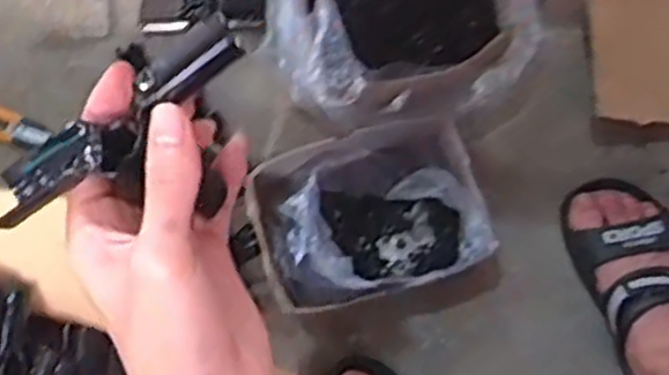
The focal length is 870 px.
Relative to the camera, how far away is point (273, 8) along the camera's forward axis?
0.87m

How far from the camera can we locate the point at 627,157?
0.90 meters

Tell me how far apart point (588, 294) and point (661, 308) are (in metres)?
0.10

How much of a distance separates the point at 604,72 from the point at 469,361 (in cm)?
30.6

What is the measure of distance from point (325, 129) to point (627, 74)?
296 mm

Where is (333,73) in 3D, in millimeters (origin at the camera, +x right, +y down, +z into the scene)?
(-1, -107, 815)

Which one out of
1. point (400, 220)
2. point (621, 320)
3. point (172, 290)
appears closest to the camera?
point (172, 290)

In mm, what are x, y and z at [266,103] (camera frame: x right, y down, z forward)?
(-71, -88, 905)

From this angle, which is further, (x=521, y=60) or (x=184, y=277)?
(x=521, y=60)

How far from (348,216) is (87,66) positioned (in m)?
0.32

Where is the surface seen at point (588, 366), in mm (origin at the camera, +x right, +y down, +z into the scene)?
(253, 179, 881)

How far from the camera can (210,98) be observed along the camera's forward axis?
905 millimetres

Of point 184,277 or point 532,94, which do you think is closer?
point 184,277

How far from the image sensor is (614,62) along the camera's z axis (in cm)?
81.9

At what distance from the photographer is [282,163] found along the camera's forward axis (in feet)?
2.78

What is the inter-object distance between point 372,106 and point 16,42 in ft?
1.27

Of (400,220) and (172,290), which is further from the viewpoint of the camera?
(400,220)

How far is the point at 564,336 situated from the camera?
882mm

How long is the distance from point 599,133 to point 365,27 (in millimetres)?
265

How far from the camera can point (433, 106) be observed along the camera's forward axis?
2.737ft

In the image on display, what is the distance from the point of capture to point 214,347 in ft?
1.15

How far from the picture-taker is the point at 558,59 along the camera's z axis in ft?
3.06

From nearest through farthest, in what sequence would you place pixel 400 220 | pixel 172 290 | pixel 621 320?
pixel 172 290 → pixel 621 320 → pixel 400 220
